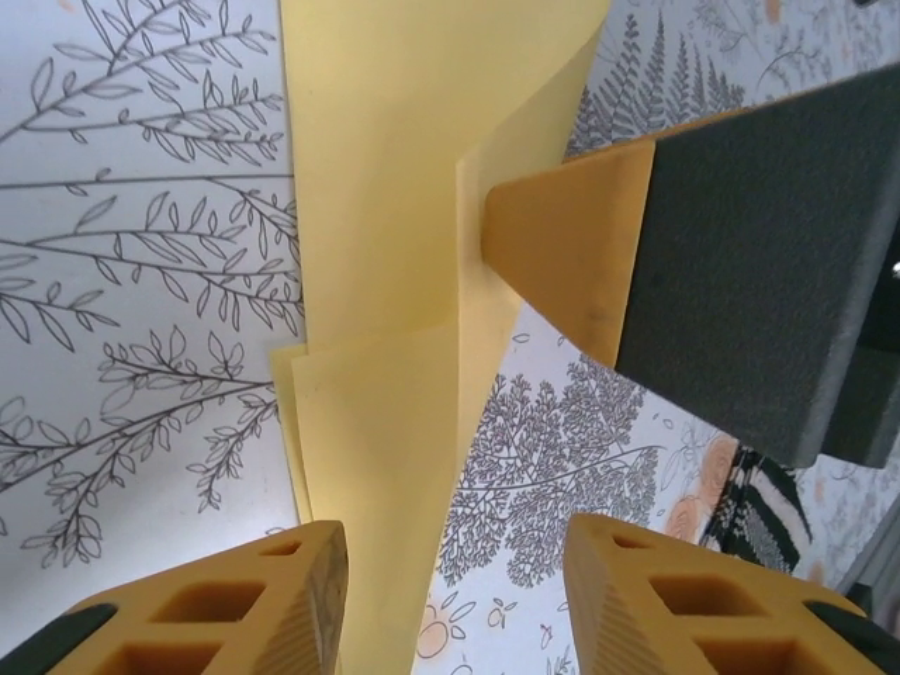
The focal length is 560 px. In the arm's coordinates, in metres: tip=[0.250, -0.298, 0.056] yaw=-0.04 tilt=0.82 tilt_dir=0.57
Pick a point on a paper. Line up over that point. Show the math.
Paper: pixel (376, 415)
Spot straight below the gripper: (322, 486)
Error right in the picture ≈ 0.014 m
Error up in the picture ≈ 0.016 m
Picture right, in the arm's axes = (cos(yaw), sin(yaw)) = (cos(-0.04), sin(-0.04)) = (0.999, -0.040)
Picture up, in the arm's axes = (-sin(yaw), cos(yaw)) = (0.040, 0.999)
Move = error right × picture right + error up × picture up = 0.014 × (0.999, -0.040) + 0.016 × (0.040, 0.999) = (0.015, 0.015) m
New position = tip + move = (0.250, -0.298) + (0.015, 0.015) = (0.265, -0.283) m
Length of the move = √(0.015² + 0.015²) = 0.021 m
Already lined up (within 0.02 m)? 0.021 ≥ 0.02, so no
